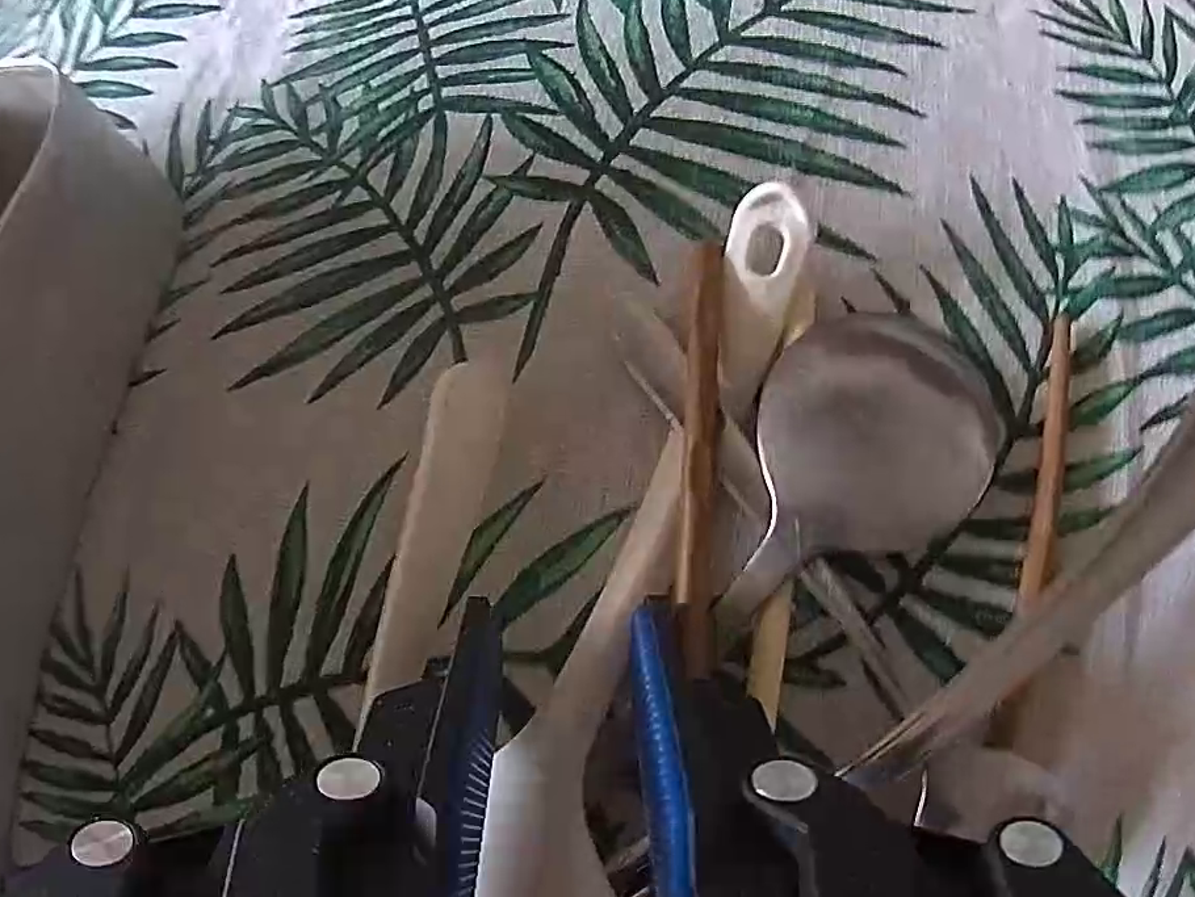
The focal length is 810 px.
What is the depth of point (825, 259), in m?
0.152
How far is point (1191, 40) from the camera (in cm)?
15.4
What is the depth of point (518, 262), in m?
0.163
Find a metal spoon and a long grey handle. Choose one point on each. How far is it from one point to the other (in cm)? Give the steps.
Metal spoon: pixel (876, 427), depth ≈ 12.8 cm
Long grey handle: pixel (1190, 474), depth ≈ 11.7 cm
Difference across the image ≈ 6.4 cm
Depth difference = 12.8 − 11.7 = 1.1 cm
Straight-line distance = √(difference across the image² + depth difference²) = √(6.4² + 1.1²) = 6.5 cm
